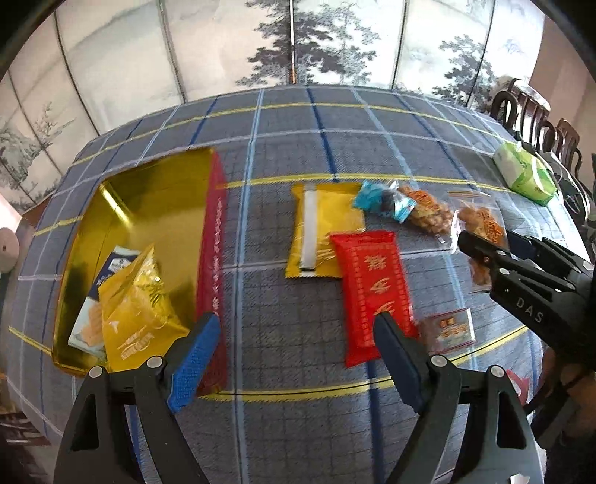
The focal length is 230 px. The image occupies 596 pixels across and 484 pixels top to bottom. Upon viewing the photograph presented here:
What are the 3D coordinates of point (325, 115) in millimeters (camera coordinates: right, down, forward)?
(47, -229, 332)

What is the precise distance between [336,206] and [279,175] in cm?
9.0

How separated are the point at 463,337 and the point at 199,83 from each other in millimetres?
1102

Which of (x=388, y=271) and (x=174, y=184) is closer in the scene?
(x=388, y=271)

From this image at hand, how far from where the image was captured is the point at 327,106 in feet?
1.157

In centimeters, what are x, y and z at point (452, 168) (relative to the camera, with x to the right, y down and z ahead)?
(23.4, -12.8, 27.0)

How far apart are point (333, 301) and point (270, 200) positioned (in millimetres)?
122

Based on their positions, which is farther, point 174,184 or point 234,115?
point 234,115

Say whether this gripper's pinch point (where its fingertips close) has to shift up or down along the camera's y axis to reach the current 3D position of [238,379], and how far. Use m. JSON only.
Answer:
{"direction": "down", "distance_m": 0.059}

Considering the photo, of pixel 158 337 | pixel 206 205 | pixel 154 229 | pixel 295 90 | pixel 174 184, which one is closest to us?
pixel 158 337

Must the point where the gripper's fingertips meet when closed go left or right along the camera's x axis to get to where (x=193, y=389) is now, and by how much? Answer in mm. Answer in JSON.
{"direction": "left", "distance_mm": 39}

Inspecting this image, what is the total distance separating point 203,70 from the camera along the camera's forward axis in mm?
654

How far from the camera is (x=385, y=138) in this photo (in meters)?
0.299

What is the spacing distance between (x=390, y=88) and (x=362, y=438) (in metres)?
1.222

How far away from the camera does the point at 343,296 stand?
7.12 inches

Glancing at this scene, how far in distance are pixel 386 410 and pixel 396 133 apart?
0.371 metres

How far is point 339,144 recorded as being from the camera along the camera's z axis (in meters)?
0.286

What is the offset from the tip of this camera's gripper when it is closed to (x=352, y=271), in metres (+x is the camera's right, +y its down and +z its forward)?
(0.043, -0.021, 0.041)

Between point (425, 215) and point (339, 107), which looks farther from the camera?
point (339, 107)

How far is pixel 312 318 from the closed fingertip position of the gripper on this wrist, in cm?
4.7

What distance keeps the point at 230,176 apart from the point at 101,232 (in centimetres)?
18.3

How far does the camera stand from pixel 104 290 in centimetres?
14.0

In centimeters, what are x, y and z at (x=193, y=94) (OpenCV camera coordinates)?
(-44.9, -68.6, 74.3)

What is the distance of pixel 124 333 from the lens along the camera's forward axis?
0.113 meters

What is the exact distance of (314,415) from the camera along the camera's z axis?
0.439ft

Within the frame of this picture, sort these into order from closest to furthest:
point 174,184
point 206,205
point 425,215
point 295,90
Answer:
1. point 206,205
2. point 425,215
3. point 174,184
4. point 295,90

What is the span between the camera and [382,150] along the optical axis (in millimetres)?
281
